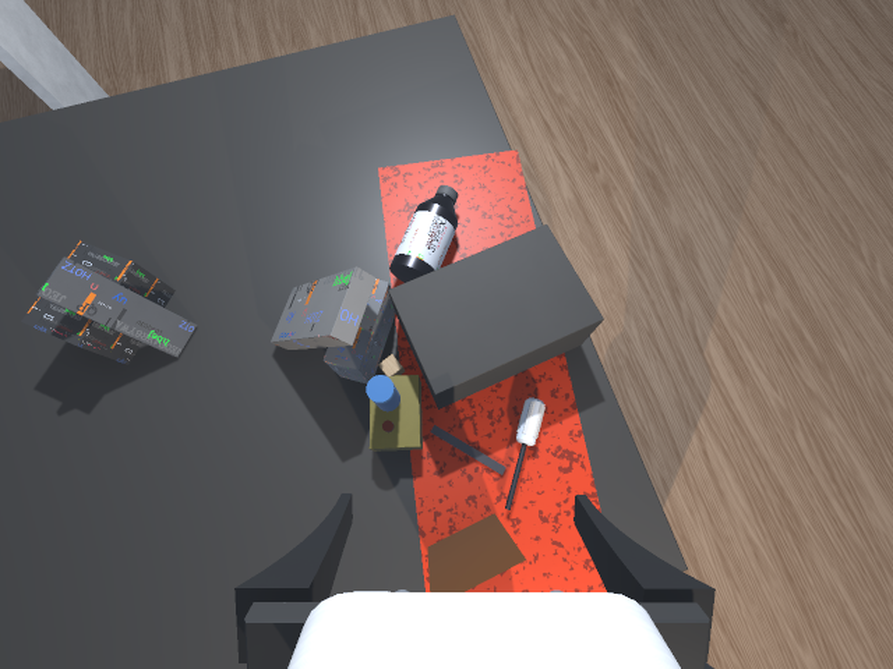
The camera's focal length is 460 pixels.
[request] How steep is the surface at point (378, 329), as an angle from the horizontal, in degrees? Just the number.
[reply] 89
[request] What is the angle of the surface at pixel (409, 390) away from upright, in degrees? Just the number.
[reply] 90
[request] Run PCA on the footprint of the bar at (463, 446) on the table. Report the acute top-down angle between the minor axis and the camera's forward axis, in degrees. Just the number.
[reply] 30
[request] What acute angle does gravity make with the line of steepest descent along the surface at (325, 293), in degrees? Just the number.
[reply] 43
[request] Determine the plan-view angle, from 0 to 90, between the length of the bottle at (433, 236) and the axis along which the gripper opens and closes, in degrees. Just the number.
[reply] 70
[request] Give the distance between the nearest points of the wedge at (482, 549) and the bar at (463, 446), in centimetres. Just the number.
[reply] 4.3
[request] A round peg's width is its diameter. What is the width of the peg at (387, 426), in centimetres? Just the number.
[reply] 1.3
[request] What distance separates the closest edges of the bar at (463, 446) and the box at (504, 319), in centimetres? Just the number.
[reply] 1.9
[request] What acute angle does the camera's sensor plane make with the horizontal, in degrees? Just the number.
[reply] 18
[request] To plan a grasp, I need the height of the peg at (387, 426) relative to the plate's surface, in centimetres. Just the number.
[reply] 0.8
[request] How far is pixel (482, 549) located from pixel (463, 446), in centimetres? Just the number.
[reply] 13.4
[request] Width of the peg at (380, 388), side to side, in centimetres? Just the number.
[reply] 2.9
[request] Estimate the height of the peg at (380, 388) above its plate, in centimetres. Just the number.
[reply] 6.2
